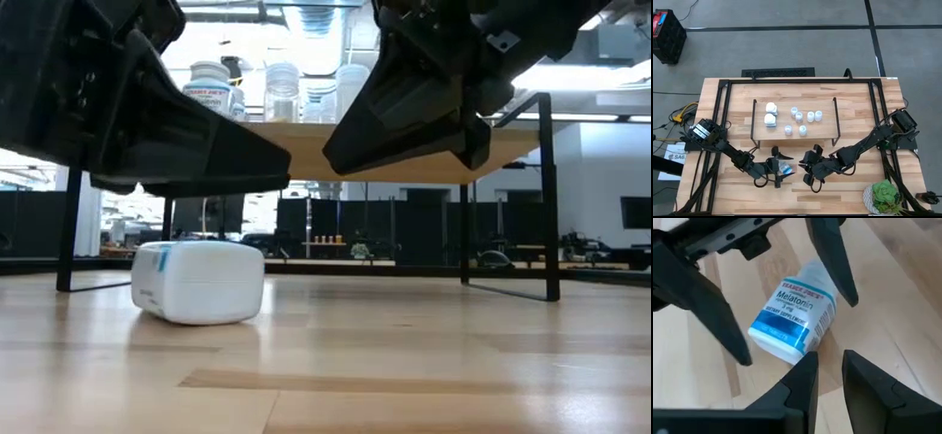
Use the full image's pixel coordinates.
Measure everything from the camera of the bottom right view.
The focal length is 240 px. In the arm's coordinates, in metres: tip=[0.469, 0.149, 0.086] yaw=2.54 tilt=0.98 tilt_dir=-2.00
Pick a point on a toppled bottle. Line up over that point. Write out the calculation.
Toppled bottle: at (793, 322)
Spot straight below the gripper: (853, 408)
Error right in the image ≈ -0.034 m
Error up in the image ≈ 0.052 m
Image right, in the arm's axes = (cos(yaw), sin(yaw)) = (cos(2.54), sin(2.54)) = (-0.824, 0.566)
Image up, in the arm's axes = (-sin(yaw), cos(yaw)) = (-0.566, -0.824)
Move = error right * image right + error up * image up = -0.034 * (-0.824, 0.566) + 0.052 * (-0.566, -0.824) = (-0.001, -0.062) m
New position = tip + move = (0.469, 0.149) + (-0.001, -0.062) = (0.468, 0.087) m
Distance to move = sqrt((-0.001)^2 + (-0.062)^2) = 0.062 m
Lined up already (within 0.02 m)? 0.062 >= 0.02, so no
